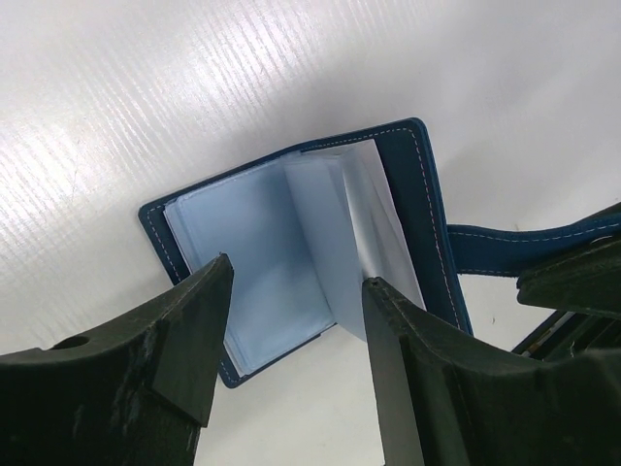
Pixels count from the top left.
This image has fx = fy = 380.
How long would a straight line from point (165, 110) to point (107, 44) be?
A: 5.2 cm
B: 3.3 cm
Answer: B
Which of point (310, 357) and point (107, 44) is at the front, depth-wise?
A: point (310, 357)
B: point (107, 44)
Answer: B
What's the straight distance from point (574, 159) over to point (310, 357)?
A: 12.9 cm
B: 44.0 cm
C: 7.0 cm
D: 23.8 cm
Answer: D
